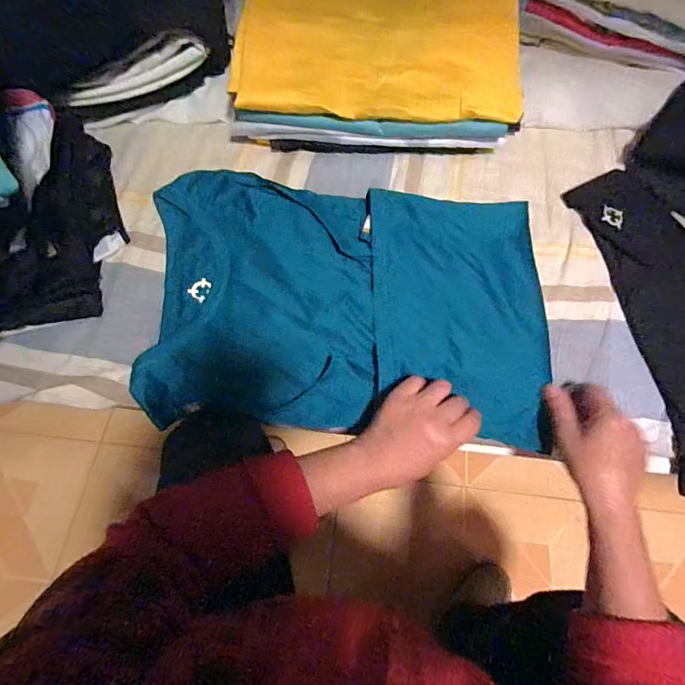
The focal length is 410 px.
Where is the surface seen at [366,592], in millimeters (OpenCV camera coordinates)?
(47, 468, 806)

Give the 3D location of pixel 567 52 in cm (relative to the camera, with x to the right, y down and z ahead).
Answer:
(33.5, -43.1, 57.8)

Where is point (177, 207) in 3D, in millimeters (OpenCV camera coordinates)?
(-198, -162, 490)

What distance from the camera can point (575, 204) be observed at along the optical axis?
0.517 metres

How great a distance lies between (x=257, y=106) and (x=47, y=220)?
26.1 centimetres

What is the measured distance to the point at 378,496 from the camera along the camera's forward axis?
0.828 meters

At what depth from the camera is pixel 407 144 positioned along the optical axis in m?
0.523

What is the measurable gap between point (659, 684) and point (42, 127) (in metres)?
0.733

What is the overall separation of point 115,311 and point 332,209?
10.83 inches

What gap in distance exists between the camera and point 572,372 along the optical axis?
455 mm

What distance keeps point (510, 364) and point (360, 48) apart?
16.77 inches

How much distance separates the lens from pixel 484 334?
1.470ft

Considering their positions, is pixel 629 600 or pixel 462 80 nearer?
pixel 629 600

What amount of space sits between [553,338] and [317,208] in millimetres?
320

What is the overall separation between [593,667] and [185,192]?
61.1 cm

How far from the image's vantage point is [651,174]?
0.521m

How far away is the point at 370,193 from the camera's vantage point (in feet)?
1.579

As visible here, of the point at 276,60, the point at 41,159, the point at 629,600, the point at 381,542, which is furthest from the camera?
the point at 381,542

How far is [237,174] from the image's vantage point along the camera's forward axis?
51.1cm

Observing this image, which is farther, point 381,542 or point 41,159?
point 381,542

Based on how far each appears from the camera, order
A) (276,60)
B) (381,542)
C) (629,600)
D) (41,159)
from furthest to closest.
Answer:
(381,542) > (276,60) > (41,159) > (629,600)

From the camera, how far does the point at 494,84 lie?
475 mm
